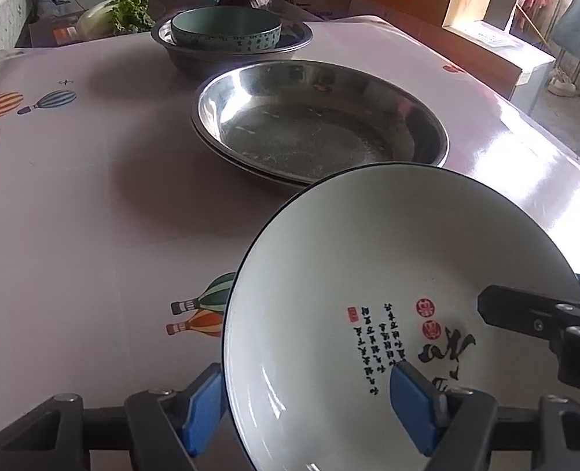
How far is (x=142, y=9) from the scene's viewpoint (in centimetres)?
59.8

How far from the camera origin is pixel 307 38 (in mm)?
414

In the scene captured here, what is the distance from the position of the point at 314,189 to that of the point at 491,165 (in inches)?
9.90

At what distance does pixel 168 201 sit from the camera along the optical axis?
0.920 feet

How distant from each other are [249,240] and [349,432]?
0.14 metres

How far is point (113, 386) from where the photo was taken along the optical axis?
185 millimetres

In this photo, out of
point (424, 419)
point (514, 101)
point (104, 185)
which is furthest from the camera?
point (514, 101)

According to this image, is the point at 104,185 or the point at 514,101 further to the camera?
the point at 514,101

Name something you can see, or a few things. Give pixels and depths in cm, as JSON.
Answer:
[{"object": "table", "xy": [63, 200], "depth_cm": 27.2}, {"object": "white plate", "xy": [382, 274], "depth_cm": 19.6}, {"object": "plate stand stacked steel basins", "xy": [319, 118], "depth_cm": 37.1}, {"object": "smaller steel basin", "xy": [242, 45], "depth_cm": 37.6}]

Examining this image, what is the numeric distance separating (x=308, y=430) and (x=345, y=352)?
3.8cm

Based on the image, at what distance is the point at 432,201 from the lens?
204 mm

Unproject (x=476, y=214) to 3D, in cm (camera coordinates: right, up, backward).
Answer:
(9.3, 1.1, -20.1)

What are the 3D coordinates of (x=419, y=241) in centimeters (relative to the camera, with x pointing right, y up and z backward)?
(6.3, -0.2, -20.2)

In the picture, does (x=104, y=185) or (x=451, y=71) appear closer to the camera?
(x=104, y=185)

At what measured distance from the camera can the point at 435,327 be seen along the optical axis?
0.19 m

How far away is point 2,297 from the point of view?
0.21m

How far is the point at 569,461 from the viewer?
5.6 centimetres

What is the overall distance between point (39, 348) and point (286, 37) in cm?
39.0
